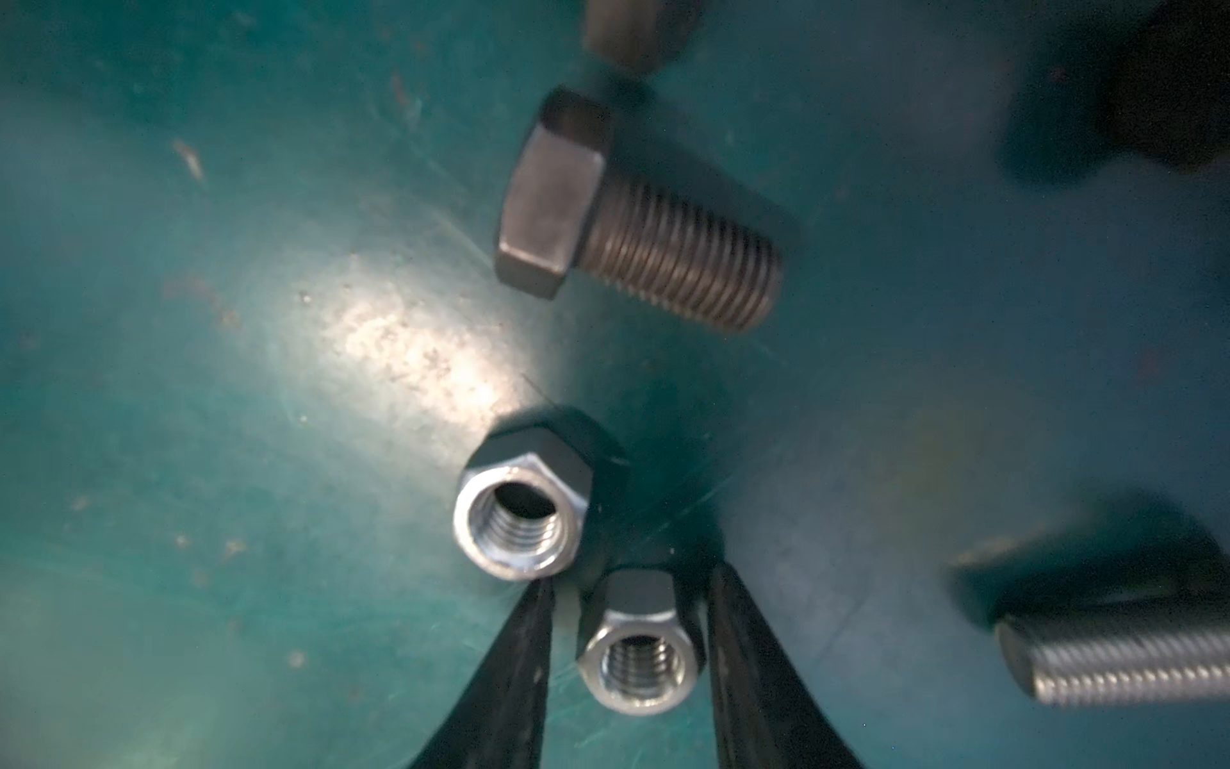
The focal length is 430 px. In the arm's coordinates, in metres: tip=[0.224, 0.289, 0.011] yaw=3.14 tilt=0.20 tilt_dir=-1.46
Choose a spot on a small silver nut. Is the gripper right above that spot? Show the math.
Small silver nut: pixel (639, 655)
Going straight down, the gripper lands at: (634, 622)
Offset right in the picture: about 0.001 m
Offset up in the picture: about -0.004 m
Picture right, in the arm's axes = (cos(yaw), sin(yaw)) = (cos(3.14), sin(3.14)) = (-1.000, 0.002)
Picture up, in the arm's axes = (-sin(yaw), cos(yaw)) = (-0.002, -1.000)
Move = offset right * picture right + offset up * picture up = 0.001 * (-1.000, 0.002) + (-0.004) * (-0.002, -1.000) = (-0.001, 0.004) m
Goal = tip + move = (0.224, 0.289) + (-0.001, 0.004) = (0.223, 0.293) m
Distance to move = sqrt((-0.001)^2 + 0.004^2) = 0.004 m
Lined up (within 0.02 m)? 0.004 < 0.02, so yes
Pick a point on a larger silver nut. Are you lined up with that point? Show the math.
Larger silver nut: pixel (516, 516)
Going straight down, the gripper lands at: (634, 622)
Offset right in the picture: about -0.025 m
Offset up in the picture: about 0.024 m
Picture right, in the arm's axes = (cos(yaw), sin(yaw)) = (cos(3.14), sin(3.14)) = (-1.000, 0.002)
Picture up, in the arm's axes = (-sin(yaw), cos(yaw)) = (-0.002, -1.000)
Move = offset right * picture right + offset up * picture up = -0.025 * (-1.000, 0.002) + 0.024 * (-0.002, -1.000) = (0.025, -0.024) m
Goal = tip + move = (0.224, 0.289) + (0.025, -0.024) = (0.249, 0.265) m
Distance to move = sqrt(0.025^2 + (-0.024)^2) = 0.035 m
Lined up (within 0.02 m)? 0.035 >= 0.02, so no
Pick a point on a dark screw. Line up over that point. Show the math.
Dark screw: pixel (625, 226)
Going straight down, the gripper lands at: (634, 622)
Offset right in the picture: about -0.003 m
Offset up in the picture: about 0.076 m
Picture right, in the arm's axes = (cos(yaw), sin(yaw)) = (cos(3.14), sin(3.14)) = (-1.000, 0.002)
Picture up, in the arm's axes = (-sin(yaw), cos(yaw)) = (-0.002, -1.000)
Move = offset right * picture right + offset up * picture up = -0.003 * (-1.000, 0.002) + 0.076 * (-0.002, -1.000) = (0.003, -0.076) m
Goal = tip + move = (0.224, 0.289) + (0.003, -0.076) = (0.227, 0.213) m
Distance to move = sqrt(0.003^2 + (-0.076)^2) = 0.076 m
Lined up before moving (within 0.02 m)? 0.076 >= 0.02, so no
